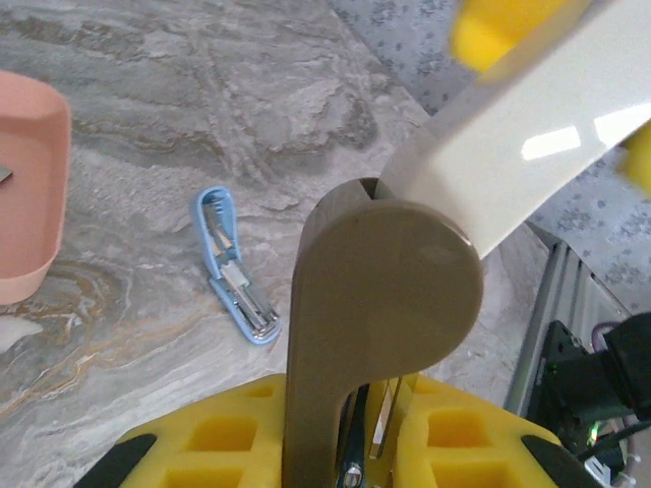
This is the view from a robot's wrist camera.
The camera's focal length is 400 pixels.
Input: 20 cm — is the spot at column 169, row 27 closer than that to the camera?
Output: No.
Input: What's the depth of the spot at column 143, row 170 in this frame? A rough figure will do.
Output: The camera is 0.29 m from the spot at column 143, row 170.
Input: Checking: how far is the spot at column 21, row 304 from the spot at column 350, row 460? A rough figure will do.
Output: approx 0.22 m
